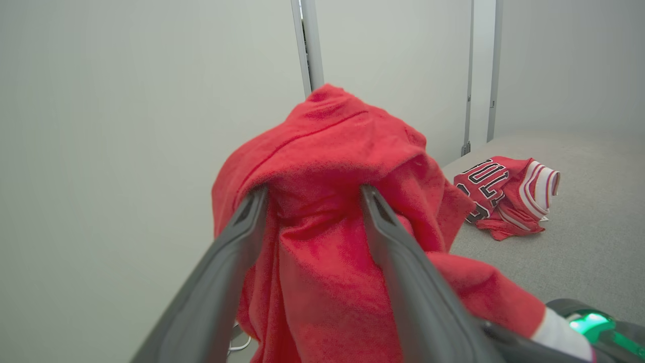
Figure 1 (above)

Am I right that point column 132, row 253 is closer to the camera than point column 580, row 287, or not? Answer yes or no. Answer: No.
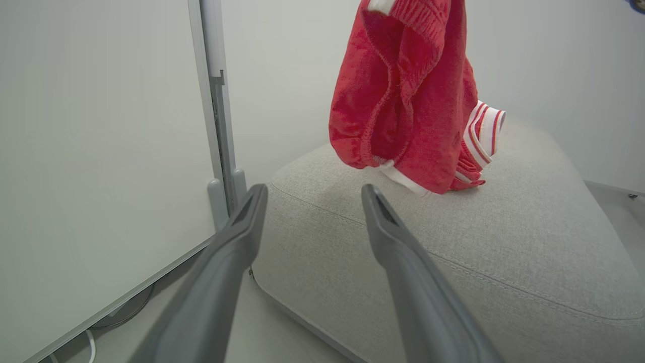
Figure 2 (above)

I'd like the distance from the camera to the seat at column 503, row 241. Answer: Somewhere near 285 mm.
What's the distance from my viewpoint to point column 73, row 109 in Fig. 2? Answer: 366 mm.
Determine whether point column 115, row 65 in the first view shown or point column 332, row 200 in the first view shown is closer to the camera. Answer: I'd say point column 332, row 200 in the first view shown.
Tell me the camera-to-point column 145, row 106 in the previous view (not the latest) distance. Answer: Depth: 483 mm.
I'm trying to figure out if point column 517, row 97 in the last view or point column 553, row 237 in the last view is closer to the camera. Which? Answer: Looks like point column 553, row 237 in the last view.
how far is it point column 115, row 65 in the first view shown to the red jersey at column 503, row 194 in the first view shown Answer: It comes to 757 mm.
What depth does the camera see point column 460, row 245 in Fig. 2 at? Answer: Roughly 290 mm.
